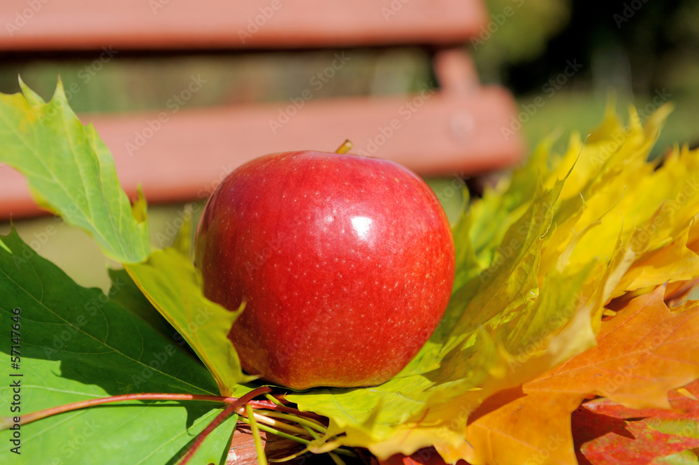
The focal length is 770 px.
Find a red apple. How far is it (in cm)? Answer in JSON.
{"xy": [326, 265], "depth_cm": 22.7}
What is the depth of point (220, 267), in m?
0.236
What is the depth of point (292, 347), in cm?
23.2
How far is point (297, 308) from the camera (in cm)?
22.8
